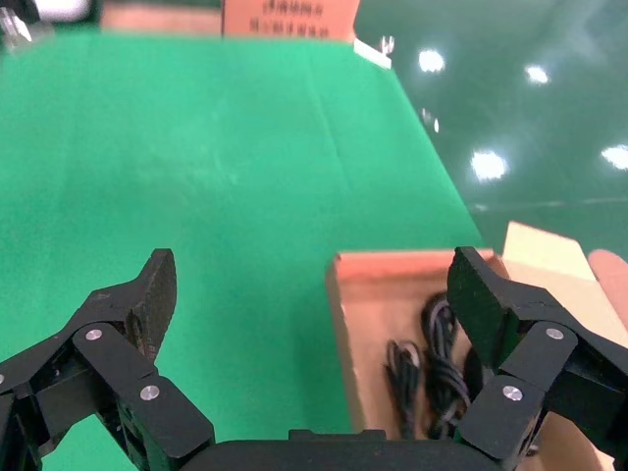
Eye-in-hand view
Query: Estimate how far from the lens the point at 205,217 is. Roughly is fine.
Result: around 474 mm
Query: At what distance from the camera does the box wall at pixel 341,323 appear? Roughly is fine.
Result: around 399 mm
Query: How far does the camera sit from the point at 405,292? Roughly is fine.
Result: around 458 mm
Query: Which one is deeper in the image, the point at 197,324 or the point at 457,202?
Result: the point at 457,202
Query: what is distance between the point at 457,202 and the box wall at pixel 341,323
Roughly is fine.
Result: around 261 mm
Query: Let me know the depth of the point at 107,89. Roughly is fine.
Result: around 566 mm
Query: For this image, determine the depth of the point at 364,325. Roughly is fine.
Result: around 427 mm
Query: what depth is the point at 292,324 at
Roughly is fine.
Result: around 418 mm
